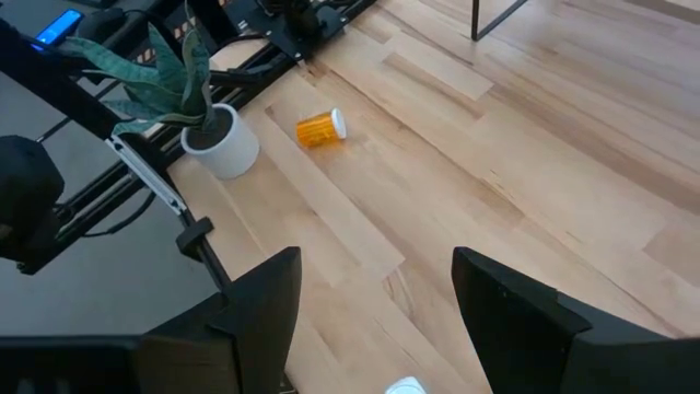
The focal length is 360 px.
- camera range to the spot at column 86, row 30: 0.774 metres.
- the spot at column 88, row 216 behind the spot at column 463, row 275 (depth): 0.507 metres.
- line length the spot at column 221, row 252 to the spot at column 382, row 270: 0.238 metres.
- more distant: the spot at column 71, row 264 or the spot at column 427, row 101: The spot at column 71, row 264.
